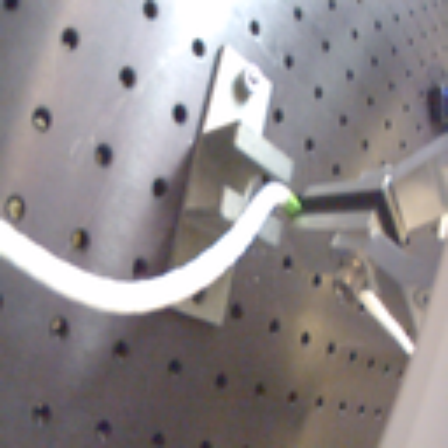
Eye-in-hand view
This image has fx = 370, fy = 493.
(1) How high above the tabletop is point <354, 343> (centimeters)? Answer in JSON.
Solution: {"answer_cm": 0.0}
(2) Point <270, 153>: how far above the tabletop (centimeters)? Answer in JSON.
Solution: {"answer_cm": 2.8}
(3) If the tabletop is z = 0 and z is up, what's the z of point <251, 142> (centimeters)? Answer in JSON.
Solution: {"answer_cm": 2.8}
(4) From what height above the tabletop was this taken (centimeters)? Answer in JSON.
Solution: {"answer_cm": 12.7}
